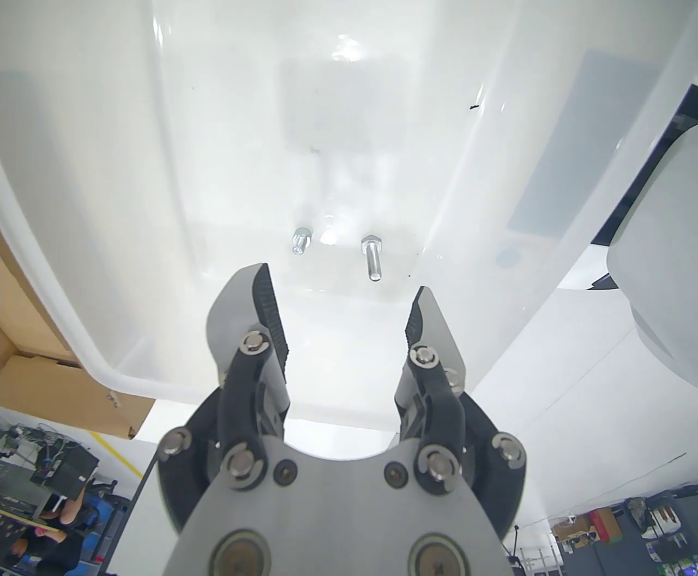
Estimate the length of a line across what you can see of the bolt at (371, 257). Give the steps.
Physical size ≈ 3.1 cm
Edges: (371, 235), (371, 280)
Size in pixels = 280 - 235 = 45 px
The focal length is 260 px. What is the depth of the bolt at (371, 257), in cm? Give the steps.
Distance from the camera = focal length * physical size / size in pixels = 260 * 3.1 / 45 = 17.9 cm
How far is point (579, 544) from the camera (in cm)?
342.4
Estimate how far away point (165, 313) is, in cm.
18.1
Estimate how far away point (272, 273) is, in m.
0.204
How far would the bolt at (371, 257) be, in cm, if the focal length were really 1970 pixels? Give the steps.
Distance from the camera = focal length * physical size / size in pixels = 1970 * 3.1 / 45 = 135.7 cm
